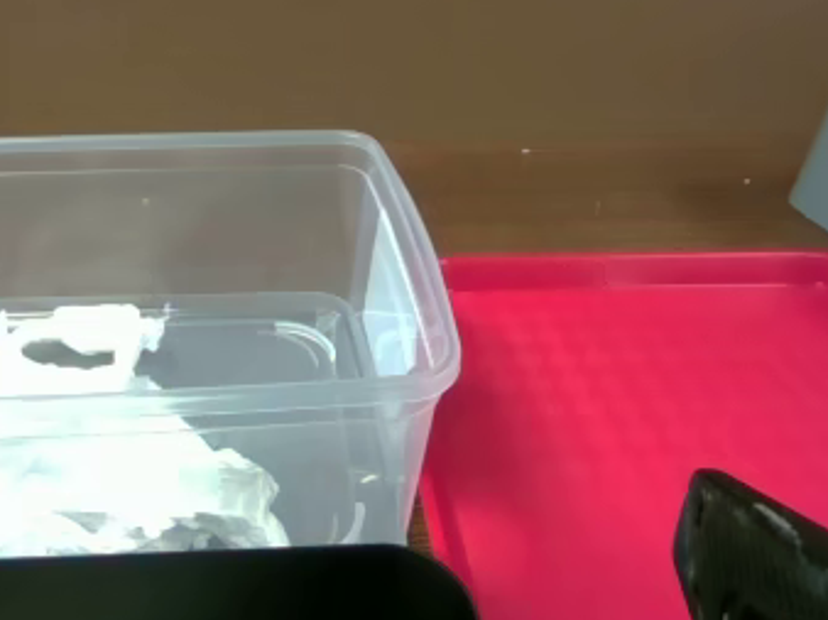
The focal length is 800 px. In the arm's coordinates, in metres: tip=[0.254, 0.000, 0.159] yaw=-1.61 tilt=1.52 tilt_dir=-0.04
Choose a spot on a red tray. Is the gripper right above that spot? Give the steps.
Red tray: pixel (794, 371)
Where the gripper would land: below the picture
Offset right in the picture ≈ 0.240 m
Offset up in the picture ≈ 0.232 m
Picture right, in the arm's axes = (cos(yaw), sin(yaw)) = (cos(-1.61), sin(-1.61)) = (-0.039, -0.999)
Picture up, in the arm's axes = (-sin(yaw), cos(yaw)) = (0.999, -0.039)
Move = offset right × picture right + offset up × picture up = 0.240 × (-0.039, -0.999) + 0.232 × (0.999, -0.039) = (0.222, -0.249) m
New position = tip + move = (0.254, 0.000) + (0.222, -0.249) = (0.476, -0.249) m
Length of the move = √(0.222² + (-0.249)²) = 0.334 m
Lined up (within 0.02 m)? 0.334 ≥ 0.02, so no
